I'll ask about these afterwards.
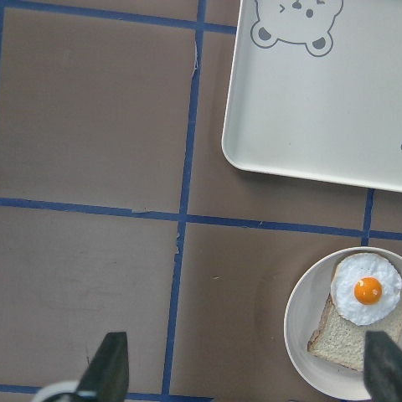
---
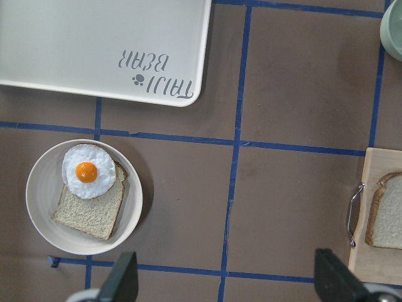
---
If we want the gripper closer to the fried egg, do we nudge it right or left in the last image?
Left
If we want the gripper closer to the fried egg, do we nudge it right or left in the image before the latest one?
Right
